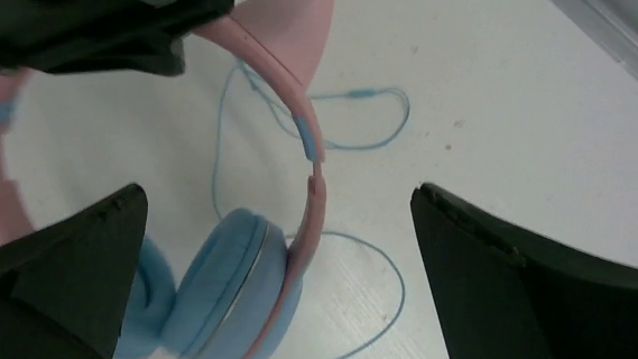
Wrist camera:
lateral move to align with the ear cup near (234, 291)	left by 2.2 cm
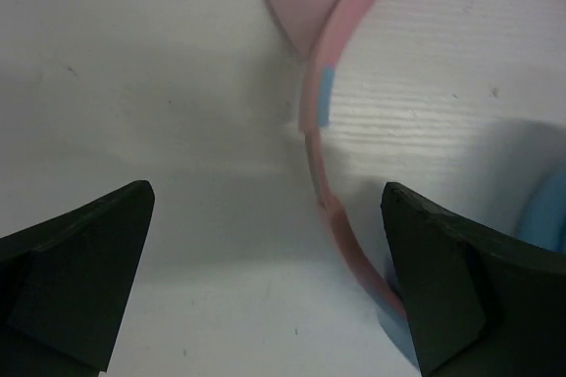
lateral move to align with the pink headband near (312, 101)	right by 1.9 cm
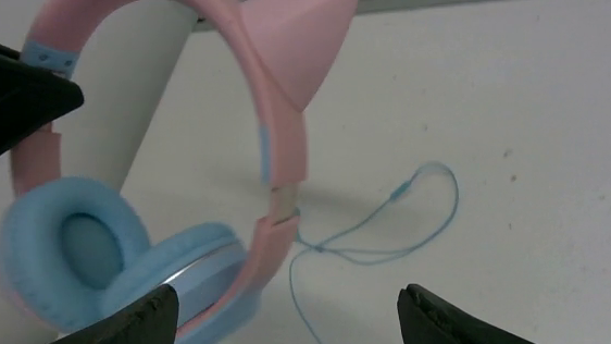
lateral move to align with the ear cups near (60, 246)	left by 12.1 cm
